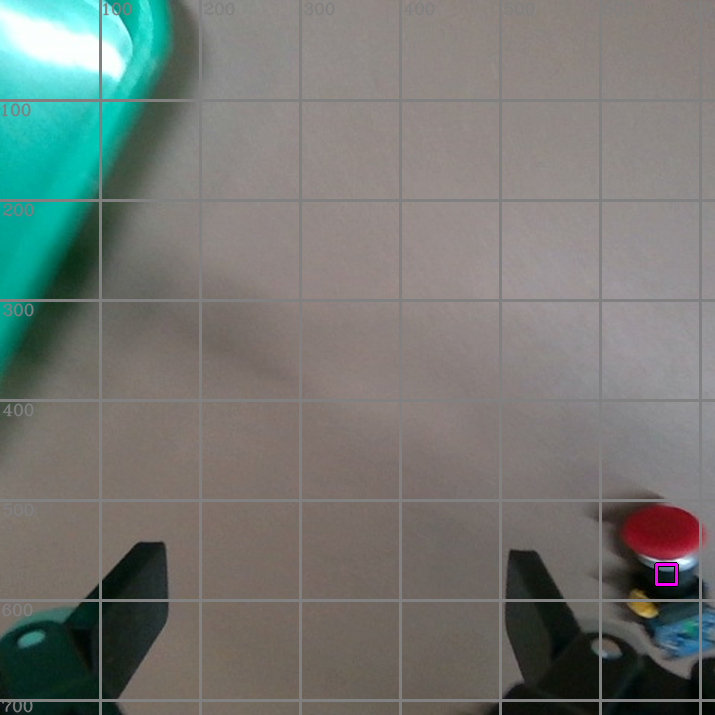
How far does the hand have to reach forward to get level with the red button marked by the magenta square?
About 13 centimetres
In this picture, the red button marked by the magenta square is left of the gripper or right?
Right
